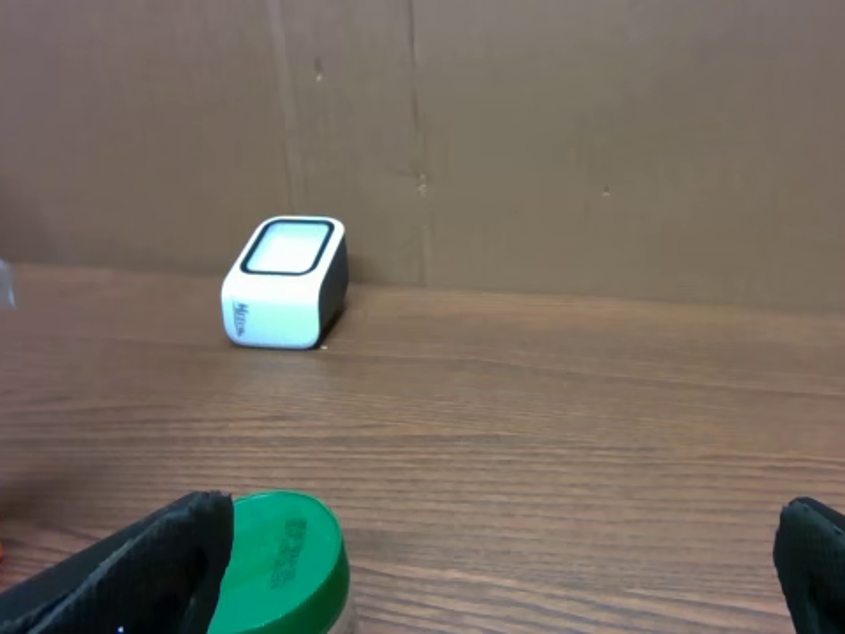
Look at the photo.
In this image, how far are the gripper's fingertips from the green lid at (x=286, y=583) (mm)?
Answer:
roughly 117 mm
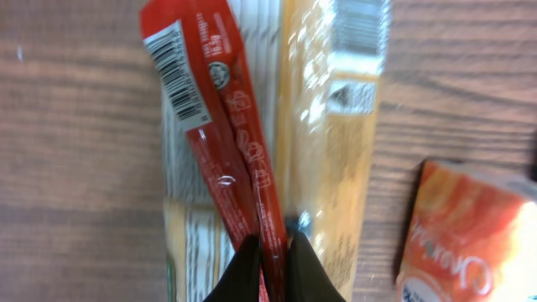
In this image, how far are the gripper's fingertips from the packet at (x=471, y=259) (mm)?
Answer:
roughly 76 mm
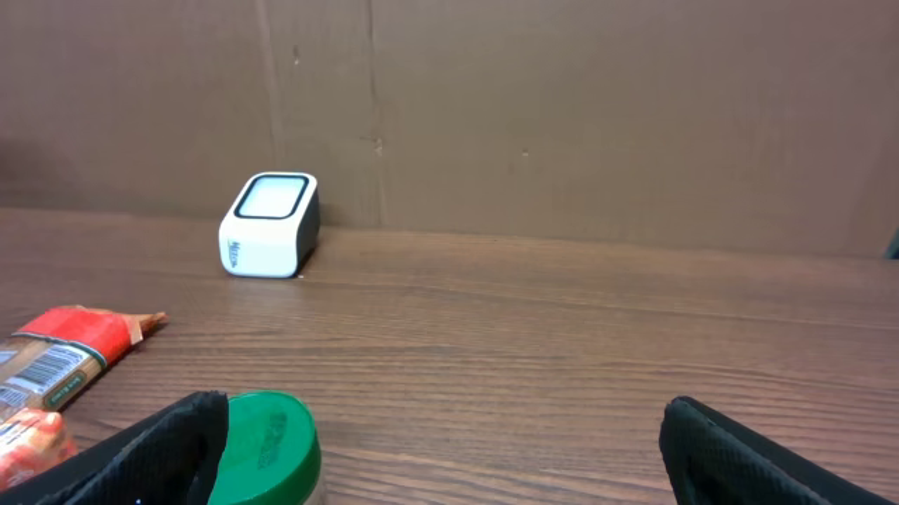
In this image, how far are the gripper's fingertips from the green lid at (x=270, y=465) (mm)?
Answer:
roughly 143 mm
